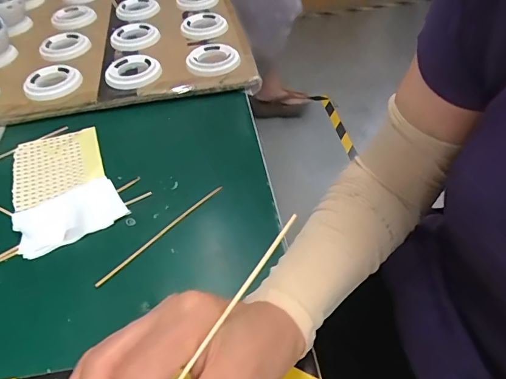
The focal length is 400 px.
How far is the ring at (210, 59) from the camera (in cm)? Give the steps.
Edges: (186, 64), (239, 55)
Real span: about 7.3 cm
Apparent span = sqrt((239 - 186)^2 + (64 - 55)^2) = 54 px
Depth = focal length * real span / apparent span = 400 * 7.3 / 54 = 54.1 cm
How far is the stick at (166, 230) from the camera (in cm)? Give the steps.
Edges: (95, 287), (221, 186)
Real span: about 14.5 cm
Apparent span = sqrt((221 - 95)^2 + (287 - 186)^2) = 161 px
Depth = focal length * real span / apparent span = 400 * 14.5 / 161 = 36.0 cm
